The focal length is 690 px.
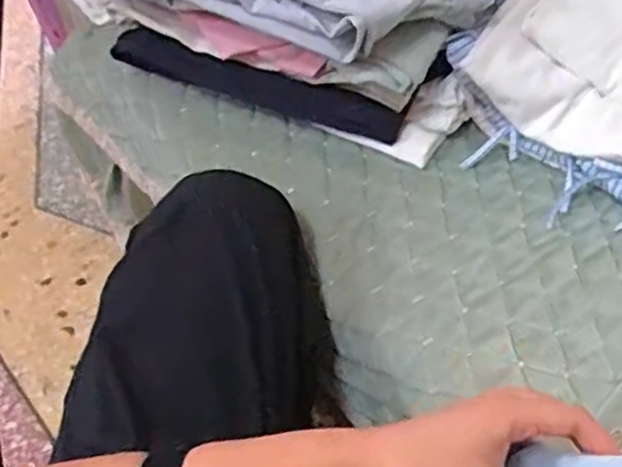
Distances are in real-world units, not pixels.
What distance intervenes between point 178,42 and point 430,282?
388mm

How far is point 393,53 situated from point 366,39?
1.84 inches

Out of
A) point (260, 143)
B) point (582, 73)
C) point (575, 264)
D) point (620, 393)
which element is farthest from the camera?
point (260, 143)

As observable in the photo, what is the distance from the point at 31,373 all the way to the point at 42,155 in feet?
1.719

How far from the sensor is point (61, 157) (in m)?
1.441

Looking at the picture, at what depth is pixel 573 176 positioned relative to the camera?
63.4 centimetres

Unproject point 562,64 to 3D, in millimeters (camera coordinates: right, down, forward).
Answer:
(244, -164, 652)

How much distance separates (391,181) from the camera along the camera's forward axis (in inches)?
26.05

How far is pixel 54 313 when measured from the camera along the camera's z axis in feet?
3.868

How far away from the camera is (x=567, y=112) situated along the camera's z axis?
0.649 meters

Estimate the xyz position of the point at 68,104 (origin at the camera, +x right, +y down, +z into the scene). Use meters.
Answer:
(-0.332, -0.177, 1.020)

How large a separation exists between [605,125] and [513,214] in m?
0.128

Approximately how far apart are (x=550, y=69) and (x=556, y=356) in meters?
0.287

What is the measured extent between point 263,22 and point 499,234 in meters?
0.293

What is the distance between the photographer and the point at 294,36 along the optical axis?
655 mm

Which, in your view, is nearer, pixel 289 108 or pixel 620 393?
pixel 620 393

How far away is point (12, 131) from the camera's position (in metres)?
1.609

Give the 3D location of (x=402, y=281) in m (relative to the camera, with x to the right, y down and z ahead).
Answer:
(0.079, 0.041, 0.588)

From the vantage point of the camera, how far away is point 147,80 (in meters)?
0.814

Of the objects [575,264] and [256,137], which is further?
[256,137]

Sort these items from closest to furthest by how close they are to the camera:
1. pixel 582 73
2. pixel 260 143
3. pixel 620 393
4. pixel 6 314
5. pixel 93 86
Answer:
pixel 620 393 → pixel 582 73 → pixel 260 143 → pixel 93 86 → pixel 6 314

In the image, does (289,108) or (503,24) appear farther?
(289,108)

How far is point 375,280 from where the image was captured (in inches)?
23.32
